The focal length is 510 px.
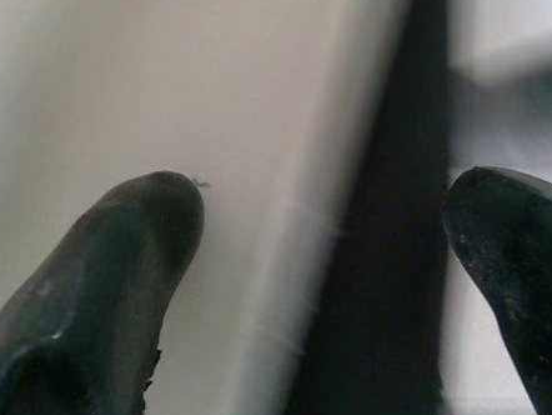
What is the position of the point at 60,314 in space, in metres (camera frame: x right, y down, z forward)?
(-0.025, 0.012, 0.060)

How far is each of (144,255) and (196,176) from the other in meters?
0.041

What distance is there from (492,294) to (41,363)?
0.068 meters

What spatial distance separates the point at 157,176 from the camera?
0.094m

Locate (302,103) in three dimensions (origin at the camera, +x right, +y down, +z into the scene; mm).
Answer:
(6, -25, 119)

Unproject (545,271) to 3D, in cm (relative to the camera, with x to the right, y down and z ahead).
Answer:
(3.7, 0.9, 7.1)

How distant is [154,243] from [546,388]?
5.9 centimetres

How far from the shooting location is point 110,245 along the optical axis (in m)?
0.068

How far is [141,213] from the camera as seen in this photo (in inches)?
3.01

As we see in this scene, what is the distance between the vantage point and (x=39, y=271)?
0.234 ft

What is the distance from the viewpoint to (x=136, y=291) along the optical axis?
0.227ft

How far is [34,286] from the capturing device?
0.065 m

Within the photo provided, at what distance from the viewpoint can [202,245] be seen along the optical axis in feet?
0.346

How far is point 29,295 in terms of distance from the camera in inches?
2.49

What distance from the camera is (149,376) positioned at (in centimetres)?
7.9
